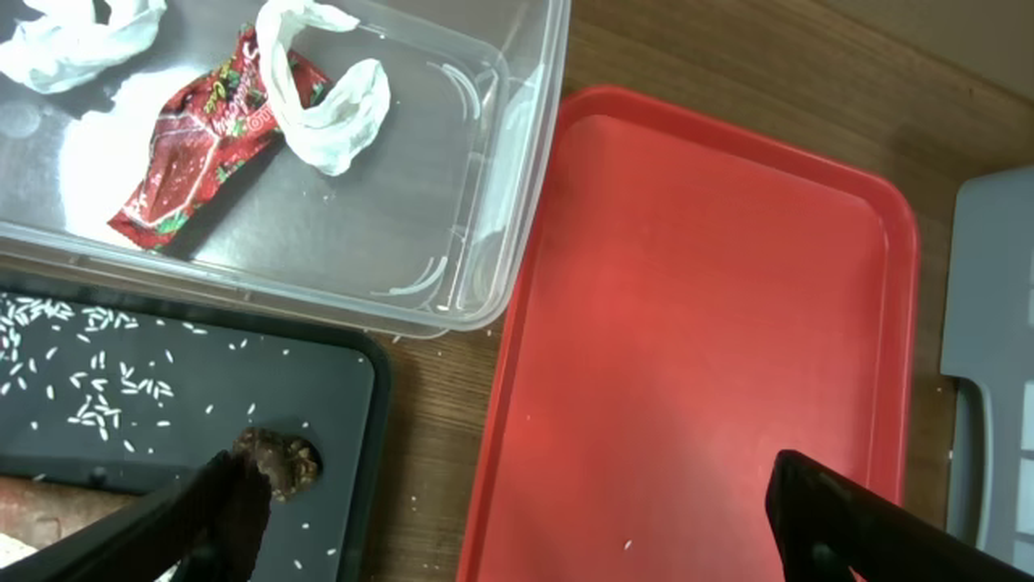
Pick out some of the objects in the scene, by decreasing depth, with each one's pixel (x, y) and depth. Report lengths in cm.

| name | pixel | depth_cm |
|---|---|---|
| red tray | [698, 299] | 35.3 |
| clear plastic container | [425, 233] | 31.0 |
| black tray | [332, 388] | 28.9 |
| crumpled white tissue | [328, 134] | 27.8 |
| red candy wrapper | [222, 120] | 27.4 |
| crumpled white tissue | [60, 50] | 25.6 |

